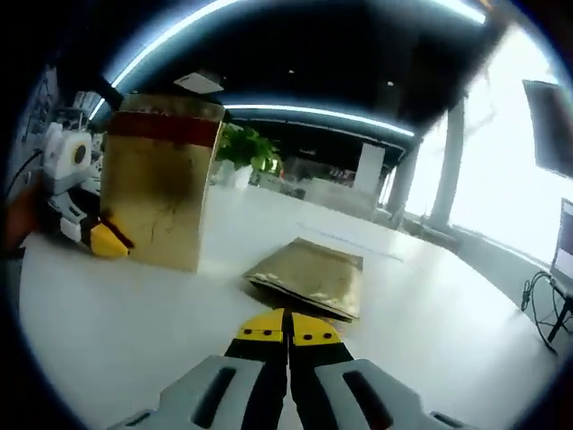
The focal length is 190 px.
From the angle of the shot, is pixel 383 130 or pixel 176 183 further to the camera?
pixel 383 130

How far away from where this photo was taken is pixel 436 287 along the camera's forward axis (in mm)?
282

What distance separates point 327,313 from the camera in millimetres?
161

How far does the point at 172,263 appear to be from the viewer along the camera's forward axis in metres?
0.16

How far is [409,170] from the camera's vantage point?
3891 millimetres

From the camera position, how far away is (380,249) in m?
0.47

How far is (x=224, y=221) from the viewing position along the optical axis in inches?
14.51

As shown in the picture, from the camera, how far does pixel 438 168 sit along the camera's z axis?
2.37 m

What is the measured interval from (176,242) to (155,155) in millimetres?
85

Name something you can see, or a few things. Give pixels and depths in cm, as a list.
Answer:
- flat gold mask packet [315, 277]: 19.9 cm
- white tabletop [430, 305]: 21.3 cm
- mask box [159, 184]: 13.7 cm

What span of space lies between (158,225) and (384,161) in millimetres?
6027

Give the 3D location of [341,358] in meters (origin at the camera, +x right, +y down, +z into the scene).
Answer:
(0.019, 0.056, 0.060)

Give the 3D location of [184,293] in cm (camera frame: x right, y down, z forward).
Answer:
(-9.8, 6.5, 14.0)

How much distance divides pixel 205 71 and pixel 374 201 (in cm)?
386.8

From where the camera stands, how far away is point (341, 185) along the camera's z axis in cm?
118.9

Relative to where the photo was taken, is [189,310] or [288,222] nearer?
[189,310]

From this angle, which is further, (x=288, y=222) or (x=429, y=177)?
(x=429, y=177)

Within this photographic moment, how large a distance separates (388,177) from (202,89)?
550.0cm
